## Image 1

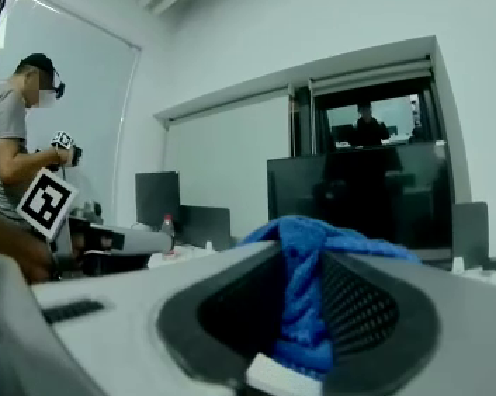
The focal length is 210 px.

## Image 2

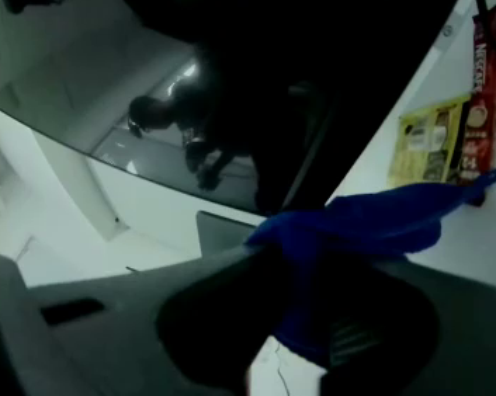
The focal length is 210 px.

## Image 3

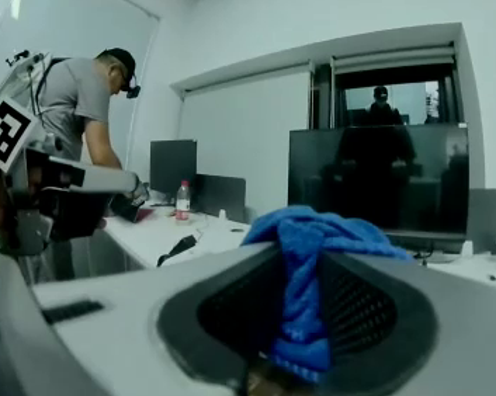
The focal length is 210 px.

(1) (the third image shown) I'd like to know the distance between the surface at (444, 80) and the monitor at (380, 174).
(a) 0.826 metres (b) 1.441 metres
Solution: a
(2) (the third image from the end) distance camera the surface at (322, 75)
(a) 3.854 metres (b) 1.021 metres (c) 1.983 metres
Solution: b
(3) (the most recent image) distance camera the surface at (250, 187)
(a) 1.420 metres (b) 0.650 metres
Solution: a
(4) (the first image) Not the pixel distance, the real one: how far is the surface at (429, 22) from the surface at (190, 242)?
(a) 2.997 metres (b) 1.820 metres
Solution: b
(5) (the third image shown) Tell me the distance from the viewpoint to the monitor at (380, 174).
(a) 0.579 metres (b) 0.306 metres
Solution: a
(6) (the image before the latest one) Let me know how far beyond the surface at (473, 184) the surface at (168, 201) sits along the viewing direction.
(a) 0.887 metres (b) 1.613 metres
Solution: a
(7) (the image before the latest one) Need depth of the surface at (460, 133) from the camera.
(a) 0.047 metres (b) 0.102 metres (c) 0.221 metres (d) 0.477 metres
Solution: b
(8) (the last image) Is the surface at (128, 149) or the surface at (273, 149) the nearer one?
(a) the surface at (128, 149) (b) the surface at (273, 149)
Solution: b
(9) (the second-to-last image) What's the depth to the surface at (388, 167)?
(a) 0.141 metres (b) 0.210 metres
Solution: b
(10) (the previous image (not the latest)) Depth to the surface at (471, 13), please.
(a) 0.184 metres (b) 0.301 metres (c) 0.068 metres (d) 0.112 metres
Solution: c
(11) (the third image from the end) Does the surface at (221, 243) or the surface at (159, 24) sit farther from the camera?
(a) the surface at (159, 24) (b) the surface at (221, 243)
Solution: a
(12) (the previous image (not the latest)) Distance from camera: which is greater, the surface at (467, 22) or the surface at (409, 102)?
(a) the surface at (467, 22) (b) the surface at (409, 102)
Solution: b
